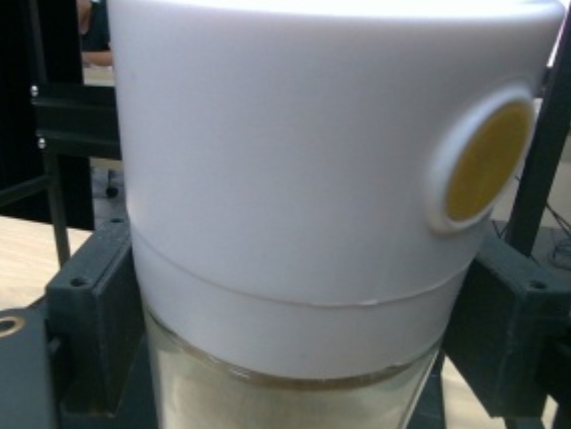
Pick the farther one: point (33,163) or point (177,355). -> In this photo, of point (33,163) and point (177,355), the more distant one is point (33,163).
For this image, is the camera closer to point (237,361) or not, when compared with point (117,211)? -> Yes
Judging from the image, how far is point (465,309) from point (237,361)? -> The direct distance between point (465,309) and point (237,361) works out to 4.7 centimetres.
